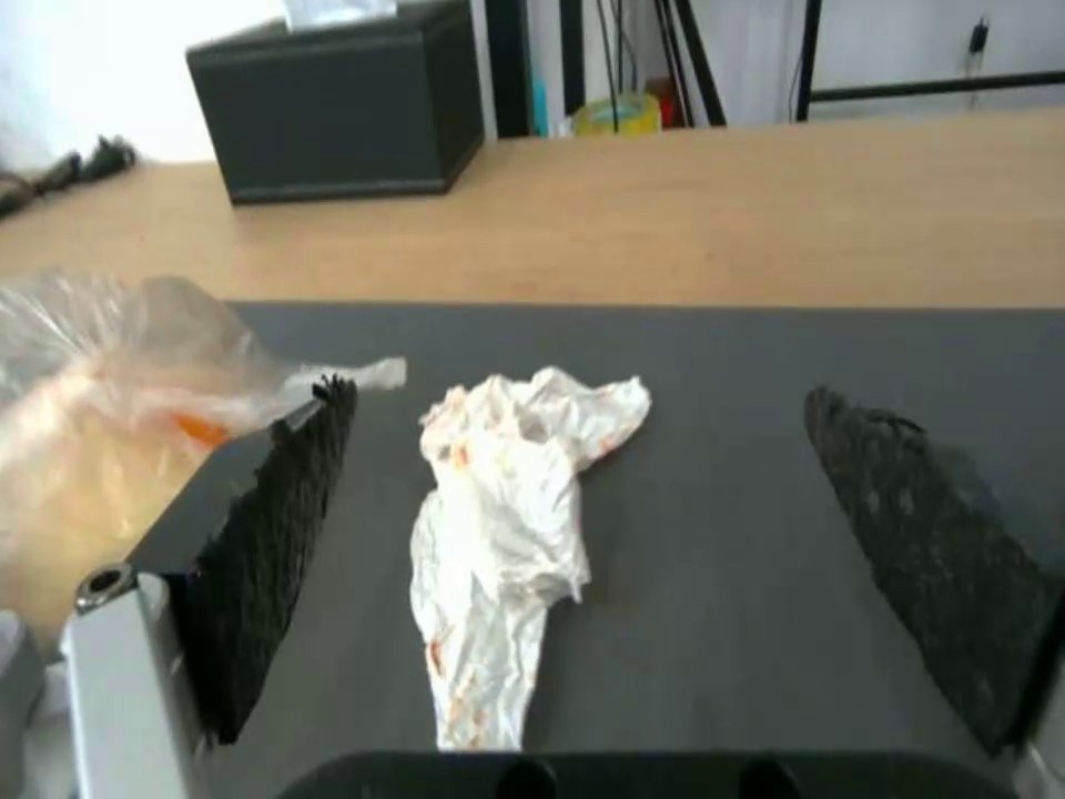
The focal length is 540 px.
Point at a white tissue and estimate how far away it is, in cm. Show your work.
Location: (497, 547)
Opposite edges: (417, 520), (588, 580)
Span in the image = √((588 − 417)² + (580 − 520)²) = 181 px
Actual span ≈ 5.3 cm
Distance = focal length × actual span ÷ span in the image = 540 × 5.3 ÷ 181 = 15.8 cm
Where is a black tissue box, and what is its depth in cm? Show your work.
Location: (364, 109)
Opposite edges: (208, 124), (479, 91)
Span in the image = √((479 − 208)² + (124 − 91)²) = 273 px
Actual span ≈ 22.2 cm
Distance = focal length × actual span ÷ span in the image = 540 × 22.2 ÷ 273 = 43.9 cm
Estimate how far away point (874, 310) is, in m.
0.237
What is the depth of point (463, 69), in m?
0.444
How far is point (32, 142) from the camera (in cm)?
64.6
